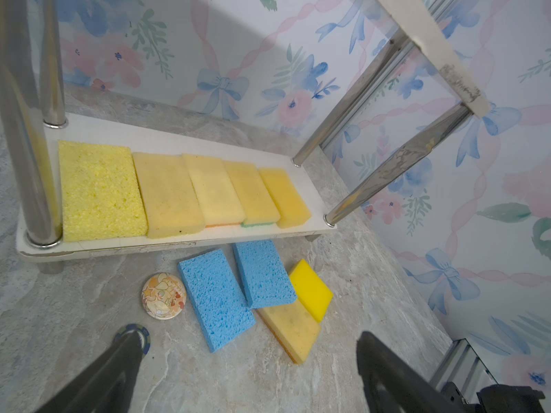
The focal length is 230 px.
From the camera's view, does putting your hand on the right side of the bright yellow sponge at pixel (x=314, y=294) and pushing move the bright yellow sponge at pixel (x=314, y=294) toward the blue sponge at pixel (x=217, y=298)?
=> Yes.
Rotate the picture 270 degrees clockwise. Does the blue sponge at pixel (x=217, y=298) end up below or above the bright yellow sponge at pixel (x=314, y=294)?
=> Below.
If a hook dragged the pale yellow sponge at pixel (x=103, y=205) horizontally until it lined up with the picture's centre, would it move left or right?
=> Right.
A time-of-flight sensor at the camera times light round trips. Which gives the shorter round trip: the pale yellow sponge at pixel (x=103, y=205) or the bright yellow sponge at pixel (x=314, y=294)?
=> The pale yellow sponge.
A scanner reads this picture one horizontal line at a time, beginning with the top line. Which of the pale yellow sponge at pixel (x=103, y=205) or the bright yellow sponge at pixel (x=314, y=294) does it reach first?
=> The pale yellow sponge.
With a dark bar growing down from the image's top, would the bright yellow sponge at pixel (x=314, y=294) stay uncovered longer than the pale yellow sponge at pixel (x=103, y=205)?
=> Yes.
